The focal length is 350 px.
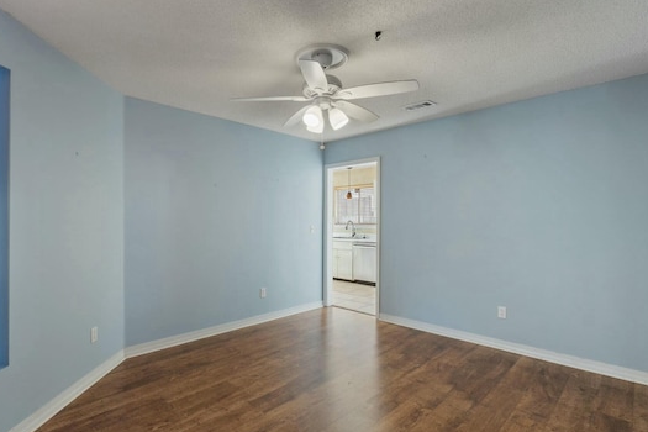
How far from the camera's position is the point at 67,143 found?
2414 mm

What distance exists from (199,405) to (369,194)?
5.93m

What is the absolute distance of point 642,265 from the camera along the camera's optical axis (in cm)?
302

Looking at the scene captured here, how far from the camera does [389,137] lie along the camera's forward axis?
15.3 ft

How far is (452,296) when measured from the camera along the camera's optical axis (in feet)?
13.4

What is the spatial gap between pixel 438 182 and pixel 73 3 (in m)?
3.69

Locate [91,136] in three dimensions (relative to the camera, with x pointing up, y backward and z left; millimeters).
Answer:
(642, -2712, 1874)

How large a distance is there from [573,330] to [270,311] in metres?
3.21

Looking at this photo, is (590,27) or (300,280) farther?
(300,280)

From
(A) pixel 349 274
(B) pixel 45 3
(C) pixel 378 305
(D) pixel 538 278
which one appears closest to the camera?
(B) pixel 45 3

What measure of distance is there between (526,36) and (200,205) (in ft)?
10.6

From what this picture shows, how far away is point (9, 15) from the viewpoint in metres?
1.92

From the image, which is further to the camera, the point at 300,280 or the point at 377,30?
the point at 300,280

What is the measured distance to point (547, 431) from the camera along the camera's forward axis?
7.55 feet

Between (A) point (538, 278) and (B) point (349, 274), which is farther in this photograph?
(B) point (349, 274)

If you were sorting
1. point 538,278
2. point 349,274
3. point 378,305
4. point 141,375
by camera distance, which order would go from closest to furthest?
point 141,375
point 538,278
point 378,305
point 349,274

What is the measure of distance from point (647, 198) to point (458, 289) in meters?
1.78

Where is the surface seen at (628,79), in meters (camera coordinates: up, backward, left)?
(1.11, -3.08, -2.47)

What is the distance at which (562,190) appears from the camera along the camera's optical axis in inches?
134

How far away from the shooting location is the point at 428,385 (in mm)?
2862

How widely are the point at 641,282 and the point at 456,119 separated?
2.20 meters

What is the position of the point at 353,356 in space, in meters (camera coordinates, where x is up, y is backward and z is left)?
(-1.35, -3.44, -0.27)

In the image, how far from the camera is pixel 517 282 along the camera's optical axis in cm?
365
